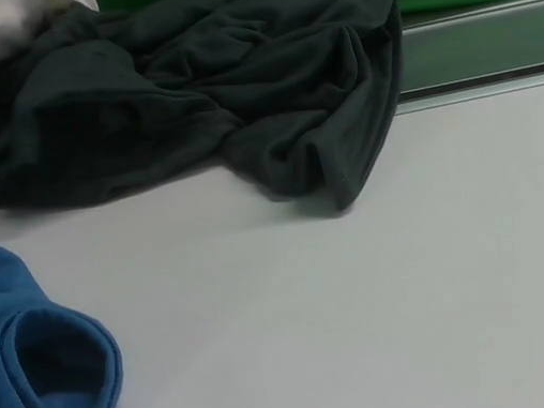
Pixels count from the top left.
At what distance from the camera does the point at (27, 213) appear in inches? Answer in JSON.
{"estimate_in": 21.1}
Taking depth into account, what's the distance between the point at (439, 393) and the point at (27, 213) in inches? Answer in JSON.
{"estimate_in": 10.8}
Of the point at (189, 248) and the point at (519, 360), which lies nearer to the camera? Answer in JSON.
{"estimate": "point at (519, 360)"}
8.2 inches: is the point at (439, 393) farther than that from the camera? Answer in JSON.
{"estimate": true}
How far away from the viewer does the point at (391, 85) sit in inches? Answer in JSON.
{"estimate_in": 21.5}
How far from the camera would you say the point at (136, 38) is in inches? Answer in JSON.
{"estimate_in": 22.3}
Find the real distance, not the image one, between the point at (519, 360) and the point at (136, 38). [inches] Answer in JSON.
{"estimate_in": 12.1}
How far away from the viewer does the point at (218, 127) sit in inches? Answer in JSON.
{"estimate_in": 20.7}
